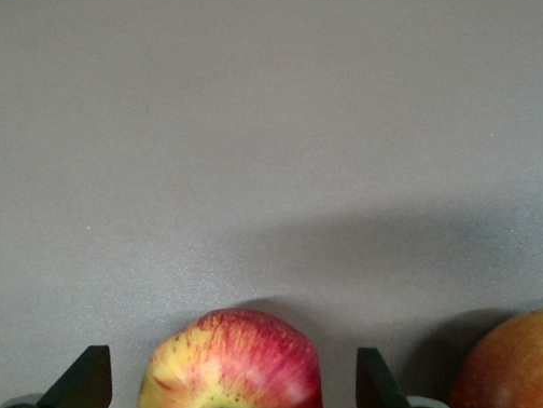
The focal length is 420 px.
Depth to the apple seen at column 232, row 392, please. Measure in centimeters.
13.1 cm

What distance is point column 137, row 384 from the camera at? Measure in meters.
0.194 m

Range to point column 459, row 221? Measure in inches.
7.6 in

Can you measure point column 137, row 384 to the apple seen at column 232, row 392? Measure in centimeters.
8.6 cm

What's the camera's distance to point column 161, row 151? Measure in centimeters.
21.2 cm

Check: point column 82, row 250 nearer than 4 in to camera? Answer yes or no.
no

